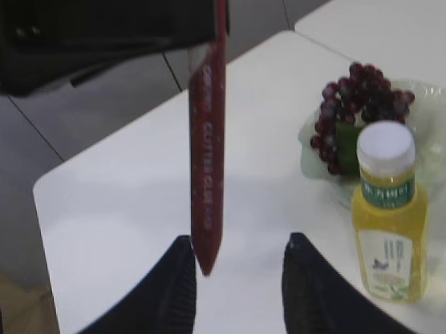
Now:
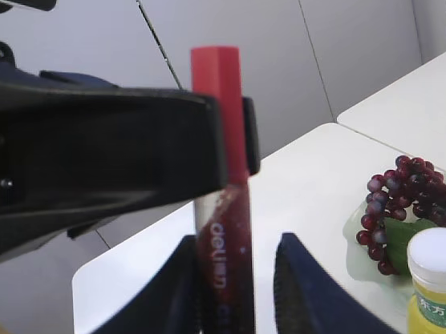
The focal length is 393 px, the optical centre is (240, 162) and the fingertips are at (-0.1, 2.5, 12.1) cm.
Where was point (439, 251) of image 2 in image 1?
[385, 143]
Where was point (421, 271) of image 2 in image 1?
[368, 159]
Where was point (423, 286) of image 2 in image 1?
[368, 173]
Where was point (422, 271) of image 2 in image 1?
[368, 160]
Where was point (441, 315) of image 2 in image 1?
[381, 197]
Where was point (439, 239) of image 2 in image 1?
[385, 130]
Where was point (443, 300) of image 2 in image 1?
[384, 184]
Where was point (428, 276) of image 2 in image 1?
[373, 163]
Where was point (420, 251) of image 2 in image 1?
[368, 142]
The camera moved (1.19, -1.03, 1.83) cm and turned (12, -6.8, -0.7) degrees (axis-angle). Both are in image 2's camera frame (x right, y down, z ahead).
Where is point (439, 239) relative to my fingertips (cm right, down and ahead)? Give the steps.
Match in image 1: (385, 130)
Lens distortion: small, but there's too little parallax to triangulate reliably
Depth ~ 26.2 cm
Right of the camera ~ 13.1 cm
Down from the camera ~ 5.1 cm
From the fingertips = (right, down, depth) - fingertips = (13.1, 5.1, 26.2) - (-0.1, 2.5, 12.1) = (13.2, 2.6, 14.1) cm
Between the fingers? no
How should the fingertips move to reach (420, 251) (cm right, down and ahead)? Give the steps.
Match in image 1: (368, 142)
Lens distortion: small, but there's too little parallax to triangulate reliably
Depth ~ 26.1 cm
Right of the camera ~ 11.8 cm
Down from the camera ~ 5.8 cm
From the fingertips = (right, down, depth) - fingertips = (11.8, 5.8, 26.1) - (-0.1, 2.5, 12.1) = (11.9, 3.3, 14.0) cm
Between the fingers? no
